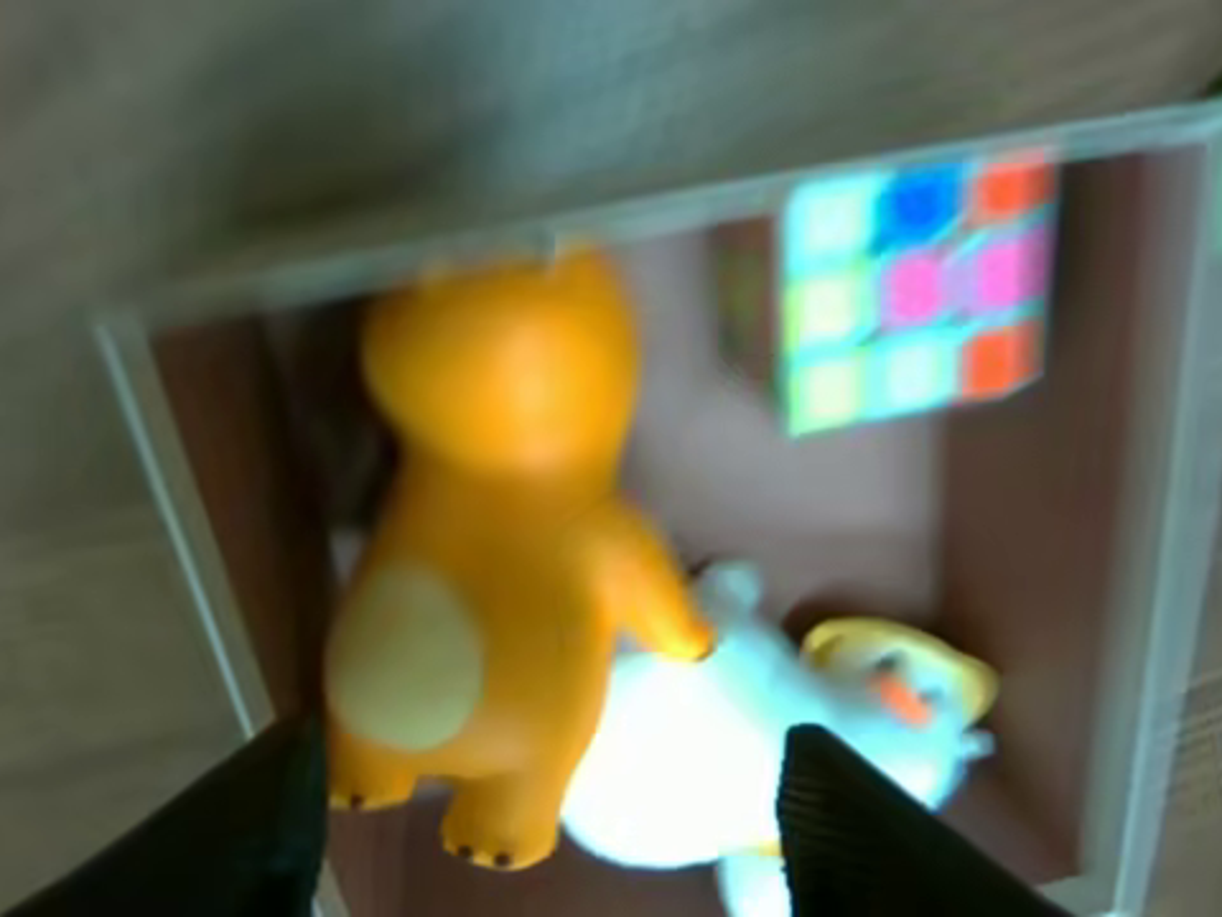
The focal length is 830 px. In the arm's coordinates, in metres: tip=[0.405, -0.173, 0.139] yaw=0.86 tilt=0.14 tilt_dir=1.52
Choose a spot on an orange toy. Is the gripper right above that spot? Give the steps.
Orange toy: at (518, 564)
Where the gripper would land: (509, 479)
Gap right in the image ≈ 0.001 m
Gap up in the image ≈ -0.016 m
Image right, in the arm's axes = (cos(yaw), sin(yaw)) = (cos(0.86), sin(0.86)) = (0.652, 0.758)
Image up, in the arm's axes = (-sin(yaw), cos(yaw)) = (-0.758, 0.652)
Move = gap right × image right + gap up × image up = 0.001 × (0.652, 0.758) + (-0.016) × (-0.758, 0.652) = (0.013, -0.010) m
New position = tip + move = (0.405, -0.173) + (0.013, -0.010) = (0.418, -0.183) m
Length of the move = √(0.013² + (-0.010)²) = 0.016 m
Lined up (within 0.02 m)? 0.016 < 0.02, so yes
